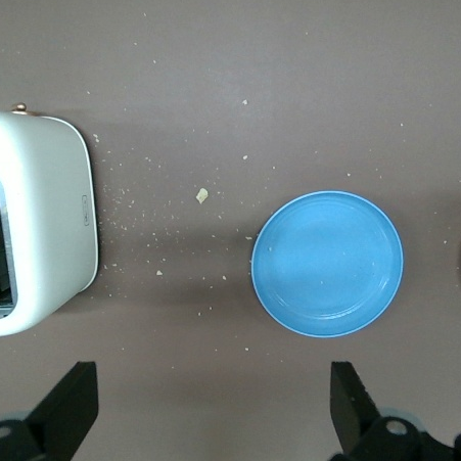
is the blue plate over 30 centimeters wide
nope
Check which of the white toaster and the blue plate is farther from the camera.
the blue plate
